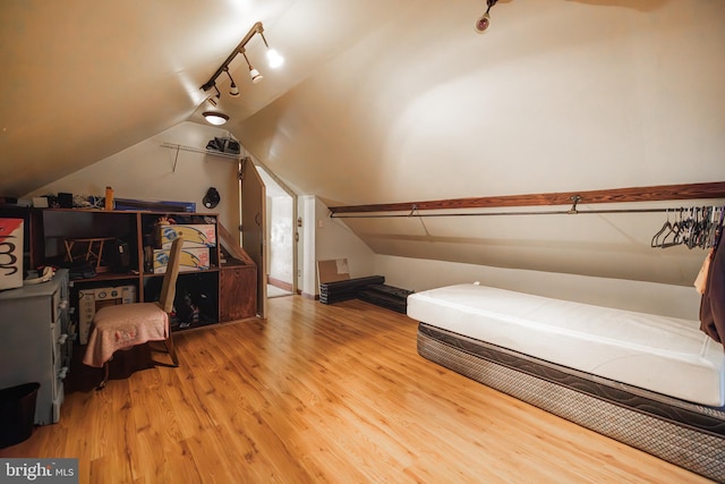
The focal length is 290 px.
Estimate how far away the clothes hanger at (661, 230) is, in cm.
208.0
